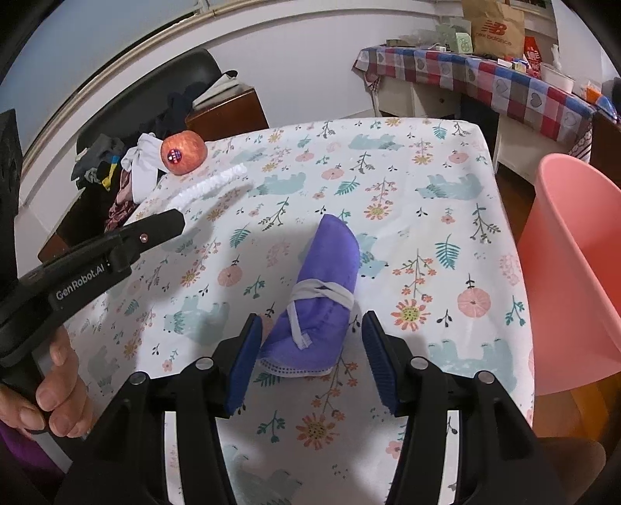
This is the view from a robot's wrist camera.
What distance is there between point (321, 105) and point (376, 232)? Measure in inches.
55.2 in
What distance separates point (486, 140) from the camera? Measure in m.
1.007 m
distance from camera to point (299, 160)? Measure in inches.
10.9 in
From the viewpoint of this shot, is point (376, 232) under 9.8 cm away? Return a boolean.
False
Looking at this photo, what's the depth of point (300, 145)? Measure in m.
0.300 m
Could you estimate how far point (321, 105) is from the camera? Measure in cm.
125.5 cm
